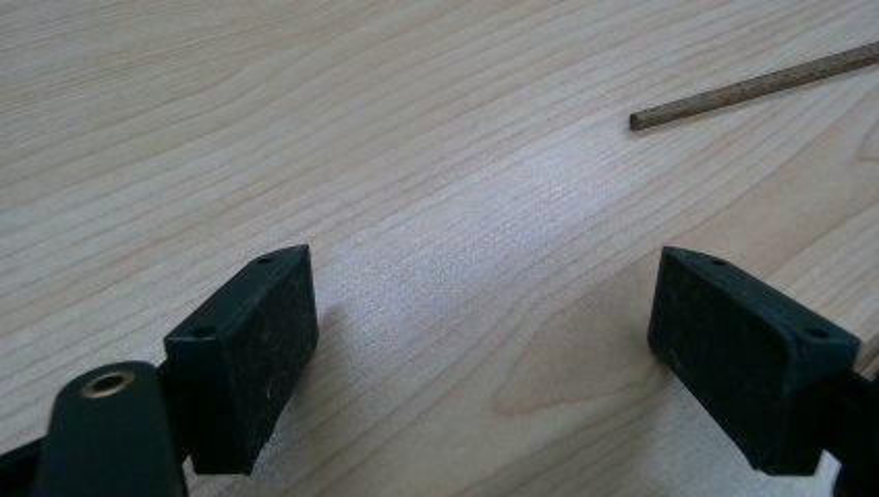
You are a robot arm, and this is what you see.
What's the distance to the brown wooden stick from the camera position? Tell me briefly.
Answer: About 14.3 cm.
